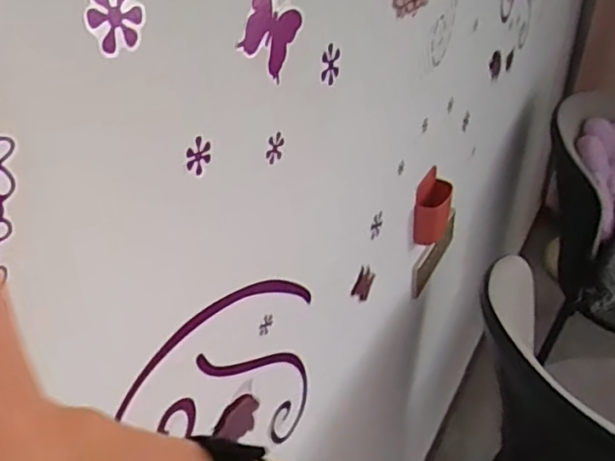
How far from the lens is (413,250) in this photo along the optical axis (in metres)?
0.929

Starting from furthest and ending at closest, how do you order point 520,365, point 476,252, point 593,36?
point 593,36
point 476,252
point 520,365

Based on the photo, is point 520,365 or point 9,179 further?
point 520,365

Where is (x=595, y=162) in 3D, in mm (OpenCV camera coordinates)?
(666, -156, 1368)

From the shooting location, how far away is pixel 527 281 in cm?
105.4

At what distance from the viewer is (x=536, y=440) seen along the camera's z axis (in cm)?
93.7

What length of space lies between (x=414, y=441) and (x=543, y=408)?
50.4 centimetres

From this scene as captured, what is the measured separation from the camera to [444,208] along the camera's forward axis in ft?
3.013

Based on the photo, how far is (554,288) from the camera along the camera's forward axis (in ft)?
6.228

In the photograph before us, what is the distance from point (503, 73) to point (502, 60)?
3.3cm

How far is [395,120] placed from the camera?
29.91 inches

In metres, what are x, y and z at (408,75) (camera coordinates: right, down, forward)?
(0.126, -0.194, 0.738)

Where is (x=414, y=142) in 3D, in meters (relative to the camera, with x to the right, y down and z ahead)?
(0.145, -0.120, 0.803)

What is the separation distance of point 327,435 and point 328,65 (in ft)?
2.284

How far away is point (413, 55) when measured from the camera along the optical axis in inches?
29.06

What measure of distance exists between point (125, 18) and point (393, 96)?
45.6 cm

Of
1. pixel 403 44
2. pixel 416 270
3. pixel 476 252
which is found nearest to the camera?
pixel 403 44

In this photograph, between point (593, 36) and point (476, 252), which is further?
point (593, 36)

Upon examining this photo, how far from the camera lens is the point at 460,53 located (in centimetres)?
84.9

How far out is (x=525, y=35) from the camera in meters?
1.220

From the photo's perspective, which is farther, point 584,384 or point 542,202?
point 542,202

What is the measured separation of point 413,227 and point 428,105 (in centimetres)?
18.5
